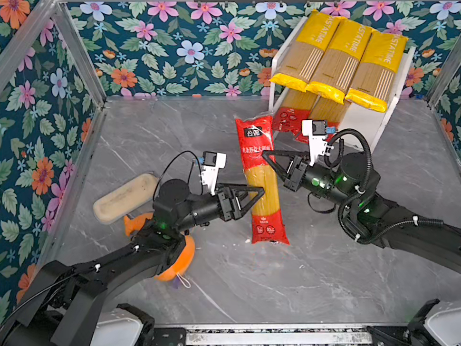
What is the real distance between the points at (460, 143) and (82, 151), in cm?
123.8
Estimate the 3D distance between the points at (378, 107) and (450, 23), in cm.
51.9
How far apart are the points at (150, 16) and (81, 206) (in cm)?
57.9
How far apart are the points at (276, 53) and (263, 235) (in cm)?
41.8
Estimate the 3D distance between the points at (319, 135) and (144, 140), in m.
0.650
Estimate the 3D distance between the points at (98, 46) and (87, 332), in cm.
87.7
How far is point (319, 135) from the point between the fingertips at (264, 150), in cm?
12.4
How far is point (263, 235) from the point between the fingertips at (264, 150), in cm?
18.7
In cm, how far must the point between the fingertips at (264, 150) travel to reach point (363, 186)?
23.0
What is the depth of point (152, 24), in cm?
104.6
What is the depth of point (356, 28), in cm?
89.3
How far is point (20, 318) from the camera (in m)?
0.434
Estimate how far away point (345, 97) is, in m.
0.751
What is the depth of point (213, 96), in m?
1.255
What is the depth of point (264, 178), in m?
0.739
